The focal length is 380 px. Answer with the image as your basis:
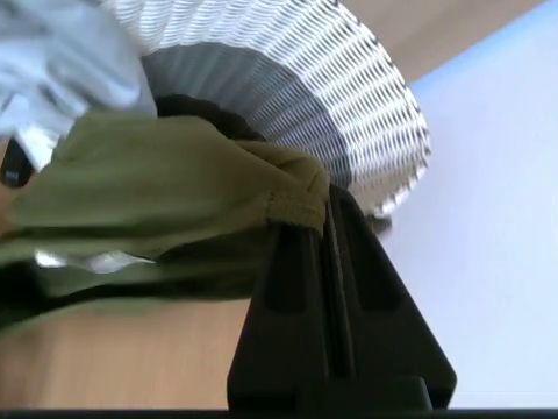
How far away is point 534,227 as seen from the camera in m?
0.626

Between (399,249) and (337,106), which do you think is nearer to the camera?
(337,106)

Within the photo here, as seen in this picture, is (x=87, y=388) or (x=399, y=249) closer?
(x=87, y=388)

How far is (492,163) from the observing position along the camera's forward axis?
69.4cm

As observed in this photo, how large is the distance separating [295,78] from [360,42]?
4.66 inches

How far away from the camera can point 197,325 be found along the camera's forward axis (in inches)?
29.04

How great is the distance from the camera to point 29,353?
1.912 ft

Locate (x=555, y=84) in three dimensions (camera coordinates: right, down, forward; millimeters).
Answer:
(468, -212, 625)

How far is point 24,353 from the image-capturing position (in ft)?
1.903

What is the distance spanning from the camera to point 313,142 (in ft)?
2.153

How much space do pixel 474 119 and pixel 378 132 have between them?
0.278 meters

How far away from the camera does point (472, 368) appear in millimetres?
672

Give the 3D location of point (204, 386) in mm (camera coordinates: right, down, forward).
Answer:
(-142, 340, 726)

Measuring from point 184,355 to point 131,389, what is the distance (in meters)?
0.103

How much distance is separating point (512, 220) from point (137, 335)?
691mm

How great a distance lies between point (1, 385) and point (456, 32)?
3.178ft

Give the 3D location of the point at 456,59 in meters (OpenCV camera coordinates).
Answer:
(0.368, -0.309, 0.771)

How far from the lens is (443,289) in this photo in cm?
74.0

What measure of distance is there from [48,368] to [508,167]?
842 millimetres

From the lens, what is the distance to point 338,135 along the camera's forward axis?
0.632m
